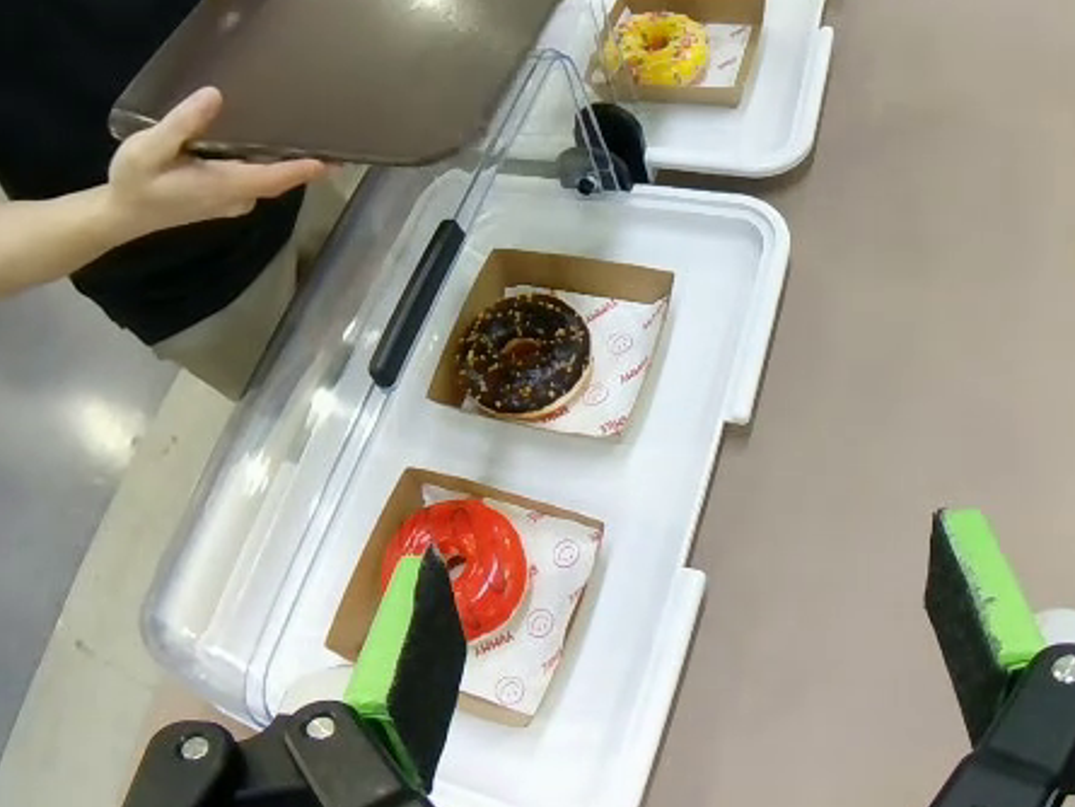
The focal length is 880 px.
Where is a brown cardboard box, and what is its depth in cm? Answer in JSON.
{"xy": [508, 269], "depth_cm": 64.3}
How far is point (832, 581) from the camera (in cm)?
48.8
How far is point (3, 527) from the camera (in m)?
1.63
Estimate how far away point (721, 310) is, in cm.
60.0
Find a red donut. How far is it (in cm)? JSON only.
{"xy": [477, 542], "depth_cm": 50.5}
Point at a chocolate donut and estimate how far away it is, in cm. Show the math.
Location: (525, 353)
Edge pixels: (460, 356), (588, 356)
Apparent size = 588 - 460 = 128 px
Real size ~ 8.9 cm
Depth = focal length * real size / apparent size = 880 * 8.9 / 128 = 61.2 cm
